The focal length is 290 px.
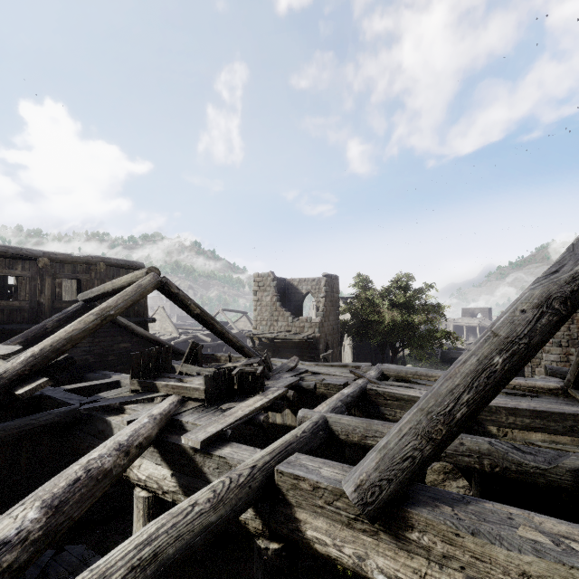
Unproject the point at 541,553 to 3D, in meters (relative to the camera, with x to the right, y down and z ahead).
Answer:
(1.93, 2.02, 2.22)

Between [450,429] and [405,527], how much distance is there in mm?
995

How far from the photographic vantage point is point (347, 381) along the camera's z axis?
7.54 m

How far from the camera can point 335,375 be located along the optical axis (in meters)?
8.64

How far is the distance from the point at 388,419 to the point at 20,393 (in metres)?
7.13

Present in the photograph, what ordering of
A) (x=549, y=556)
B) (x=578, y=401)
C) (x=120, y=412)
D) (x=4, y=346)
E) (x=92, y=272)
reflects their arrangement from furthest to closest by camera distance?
(x=92, y=272) > (x=4, y=346) > (x=578, y=401) > (x=120, y=412) > (x=549, y=556)

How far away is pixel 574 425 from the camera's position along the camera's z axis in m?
4.98

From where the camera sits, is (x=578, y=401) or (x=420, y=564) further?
(x=578, y=401)

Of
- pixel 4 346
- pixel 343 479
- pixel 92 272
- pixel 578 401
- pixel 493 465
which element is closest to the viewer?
pixel 343 479

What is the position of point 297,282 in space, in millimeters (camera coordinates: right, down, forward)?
(784, -692, 29516)

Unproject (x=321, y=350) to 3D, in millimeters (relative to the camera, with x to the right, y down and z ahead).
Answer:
(2534, 4819, 22844)

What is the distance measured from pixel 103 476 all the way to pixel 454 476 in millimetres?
4259

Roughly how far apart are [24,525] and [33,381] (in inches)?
165

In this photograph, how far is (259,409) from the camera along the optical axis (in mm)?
5180

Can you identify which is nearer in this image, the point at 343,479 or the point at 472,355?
the point at 472,355

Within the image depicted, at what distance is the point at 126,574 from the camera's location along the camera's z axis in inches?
81.6

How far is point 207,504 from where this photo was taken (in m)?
2.79

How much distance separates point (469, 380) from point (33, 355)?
7.10m

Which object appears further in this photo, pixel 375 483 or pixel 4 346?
pixel 4 346

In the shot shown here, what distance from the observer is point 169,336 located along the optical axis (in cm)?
3241

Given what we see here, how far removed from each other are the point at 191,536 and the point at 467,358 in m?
3.07

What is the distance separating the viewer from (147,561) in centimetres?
219

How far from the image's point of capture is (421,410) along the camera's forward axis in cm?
290
